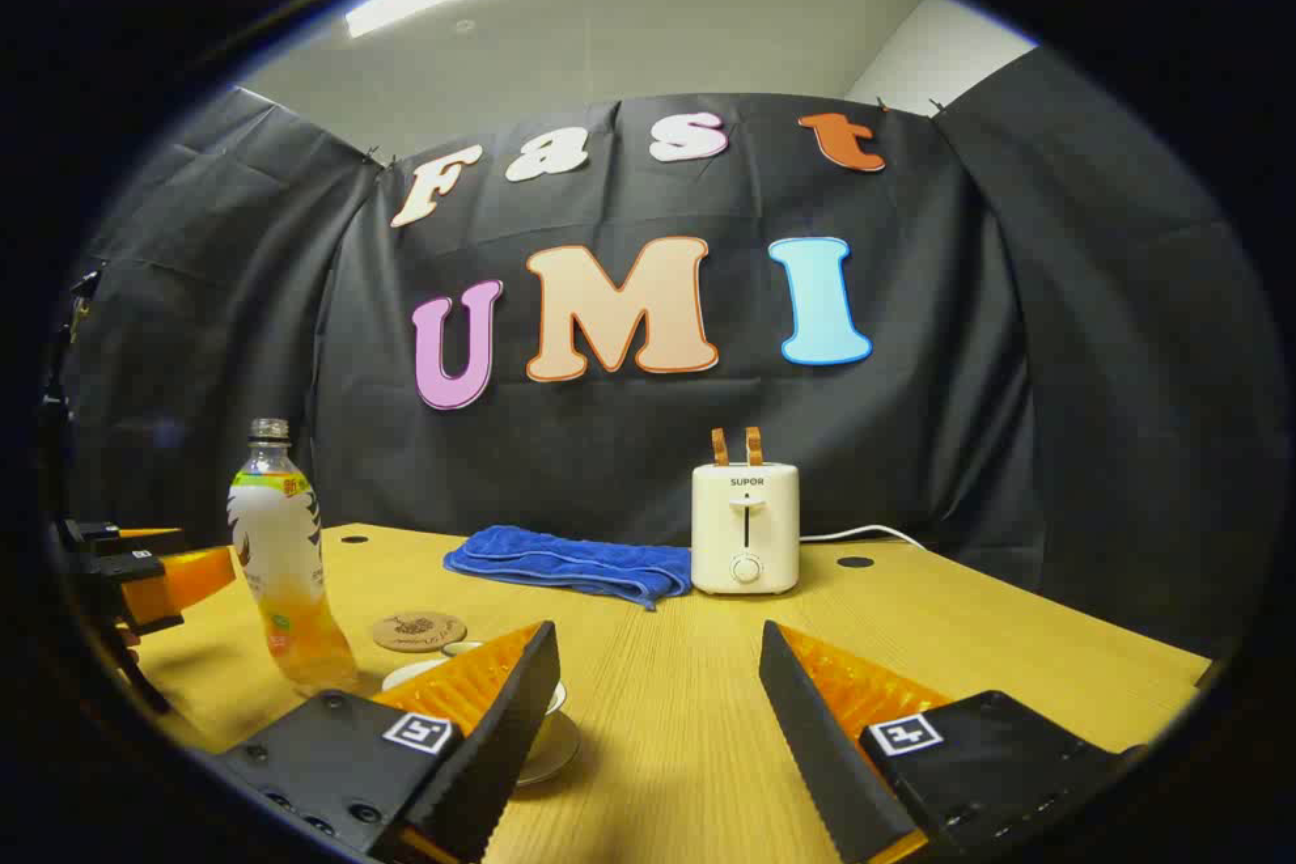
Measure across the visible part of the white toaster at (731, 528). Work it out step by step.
Real size: about 11.9 cm
Opposite edges: (691, 528), (797, 528)
Size in pixels = 797 - 691 = 106 px
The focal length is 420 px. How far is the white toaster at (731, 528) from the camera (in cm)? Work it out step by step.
Distance = focal length * real size / size in pixels = 420 * 11.9 / 106 = 47.2 cm
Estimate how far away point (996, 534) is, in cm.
59.4
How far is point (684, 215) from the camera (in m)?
0.783
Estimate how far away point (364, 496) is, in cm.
88.7
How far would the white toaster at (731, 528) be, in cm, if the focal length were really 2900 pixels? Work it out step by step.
Distance = focal length * real size / size in pixels = 2900 * 11.9 / 106 = 325.6 cm
